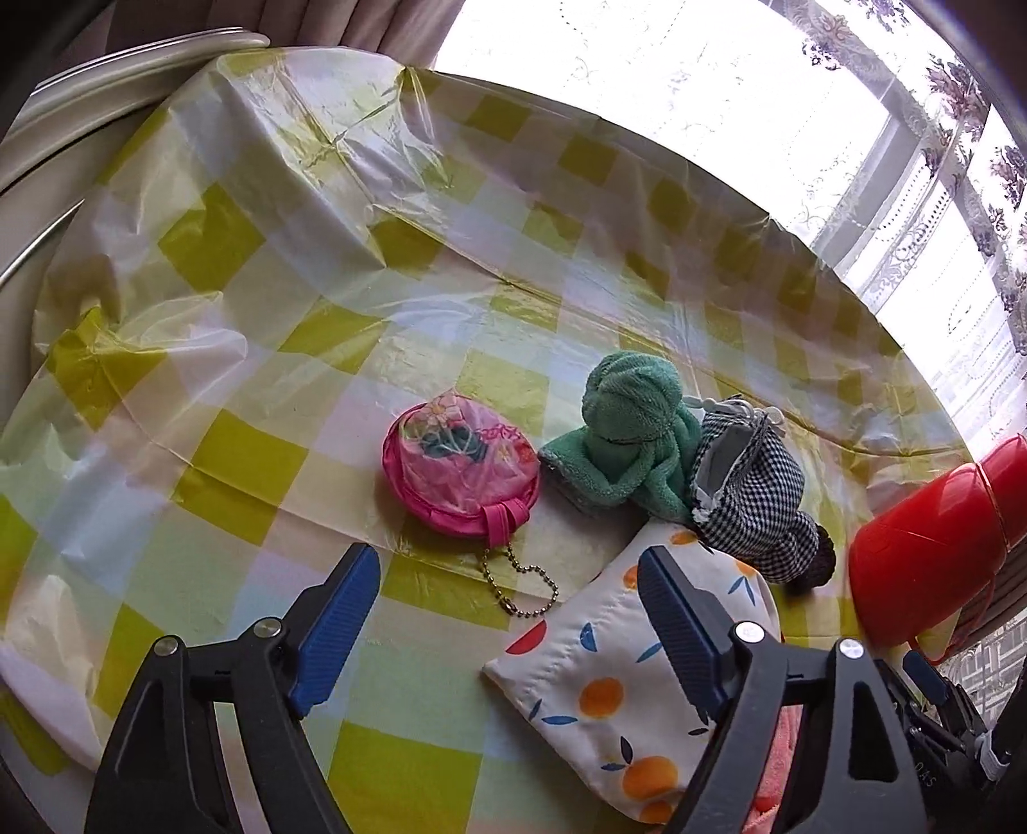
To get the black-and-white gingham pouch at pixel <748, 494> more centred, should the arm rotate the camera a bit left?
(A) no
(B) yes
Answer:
A
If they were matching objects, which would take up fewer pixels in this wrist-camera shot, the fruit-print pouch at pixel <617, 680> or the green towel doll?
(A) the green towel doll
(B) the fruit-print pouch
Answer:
A
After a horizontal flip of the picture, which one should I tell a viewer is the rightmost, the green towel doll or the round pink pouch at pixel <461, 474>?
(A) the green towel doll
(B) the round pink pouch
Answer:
B
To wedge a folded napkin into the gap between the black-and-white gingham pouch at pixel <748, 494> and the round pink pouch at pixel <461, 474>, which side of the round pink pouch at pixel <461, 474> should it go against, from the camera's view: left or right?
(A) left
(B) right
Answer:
B
